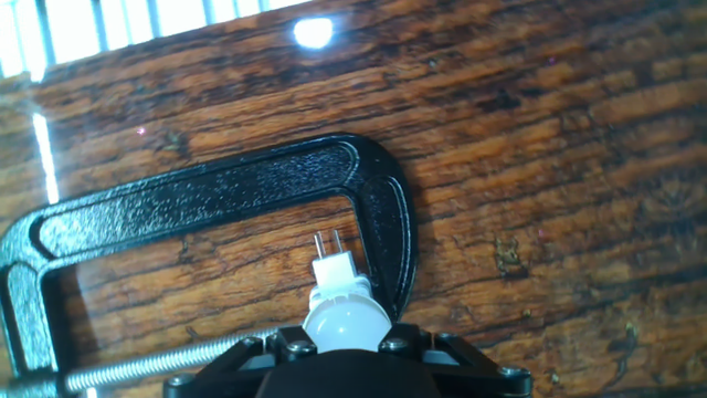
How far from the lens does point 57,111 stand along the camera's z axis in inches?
14.16

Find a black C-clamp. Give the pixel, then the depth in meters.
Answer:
(254, 181), 0.344 meters

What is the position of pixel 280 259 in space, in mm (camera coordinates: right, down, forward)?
(-55, 47, 358)

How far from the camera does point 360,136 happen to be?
345mm

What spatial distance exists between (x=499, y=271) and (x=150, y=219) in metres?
0.247

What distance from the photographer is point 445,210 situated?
1.167 ft

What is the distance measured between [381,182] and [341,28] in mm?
115

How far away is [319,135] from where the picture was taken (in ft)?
1.134

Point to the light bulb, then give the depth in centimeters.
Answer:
(345,315), 23.7 centimeters

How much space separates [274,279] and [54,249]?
0.498ft

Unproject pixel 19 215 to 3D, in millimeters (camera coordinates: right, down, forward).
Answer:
(-242, 15, 360)

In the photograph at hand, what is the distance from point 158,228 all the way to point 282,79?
0.135m

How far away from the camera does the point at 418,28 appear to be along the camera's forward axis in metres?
0.356

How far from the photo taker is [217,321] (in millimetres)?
358

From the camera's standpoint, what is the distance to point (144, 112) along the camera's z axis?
359 mm

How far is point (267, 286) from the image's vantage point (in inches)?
14.09
